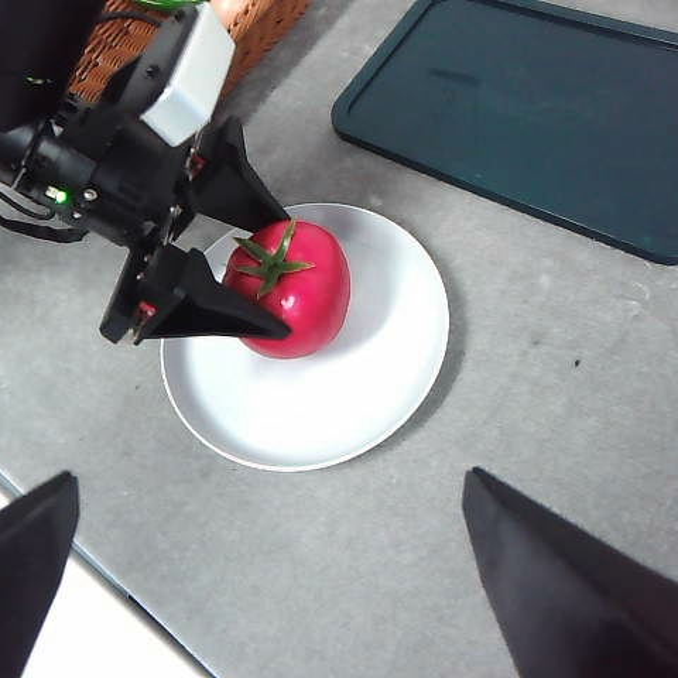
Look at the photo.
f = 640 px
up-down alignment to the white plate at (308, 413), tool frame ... down 112 millimetres
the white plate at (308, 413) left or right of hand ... right
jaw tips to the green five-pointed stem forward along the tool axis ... 225 millimetres
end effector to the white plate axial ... 241 millimetres
